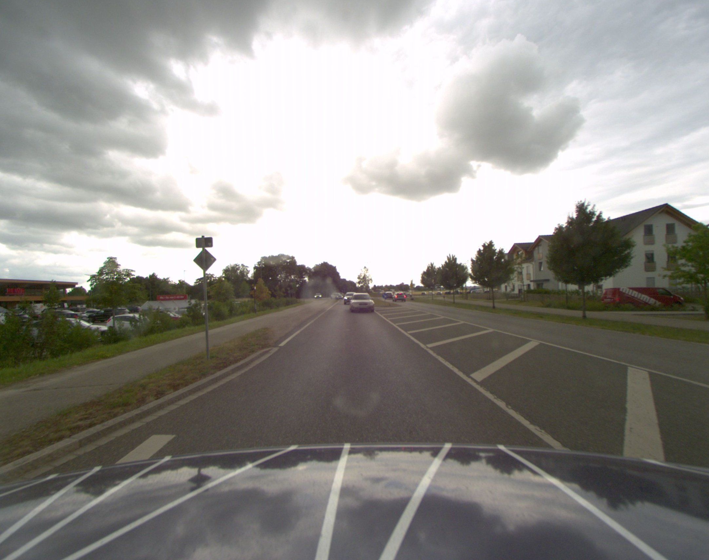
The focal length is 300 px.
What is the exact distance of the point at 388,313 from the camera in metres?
22.1

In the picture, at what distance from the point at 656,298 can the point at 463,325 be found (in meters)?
21.5

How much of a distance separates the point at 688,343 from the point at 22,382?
57.2 feet

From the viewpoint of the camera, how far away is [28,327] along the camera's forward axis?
9.78 metres

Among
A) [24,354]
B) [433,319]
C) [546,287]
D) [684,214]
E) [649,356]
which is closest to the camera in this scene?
[649,356]

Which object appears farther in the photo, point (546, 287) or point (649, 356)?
point (546, 287)

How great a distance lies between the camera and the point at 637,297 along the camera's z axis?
2430 centimetres

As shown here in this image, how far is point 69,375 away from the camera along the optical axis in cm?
711

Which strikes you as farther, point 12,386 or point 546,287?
point 546,287

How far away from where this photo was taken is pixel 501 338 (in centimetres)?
1011

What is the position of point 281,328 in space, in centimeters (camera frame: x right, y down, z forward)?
(-357, 237, 1425)

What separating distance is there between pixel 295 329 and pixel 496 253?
24.4 meters

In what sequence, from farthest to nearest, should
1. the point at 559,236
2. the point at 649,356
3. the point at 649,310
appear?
the point at 649,310 > the point at 559,236 > the point at 649,356

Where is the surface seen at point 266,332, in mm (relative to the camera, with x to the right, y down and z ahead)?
(-3782, 2285, 12654)

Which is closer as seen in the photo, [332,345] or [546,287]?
[332,345]

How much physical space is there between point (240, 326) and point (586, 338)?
15.6 m

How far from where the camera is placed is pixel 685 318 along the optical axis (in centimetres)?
2017

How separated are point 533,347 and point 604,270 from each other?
1261cm

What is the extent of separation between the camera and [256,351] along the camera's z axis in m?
8.15

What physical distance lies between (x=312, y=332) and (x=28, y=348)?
9438 mm

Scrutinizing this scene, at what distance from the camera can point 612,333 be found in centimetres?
1107

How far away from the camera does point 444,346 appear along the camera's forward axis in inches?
342

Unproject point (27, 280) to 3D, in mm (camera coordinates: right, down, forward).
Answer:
(-73258, 212, 65086)
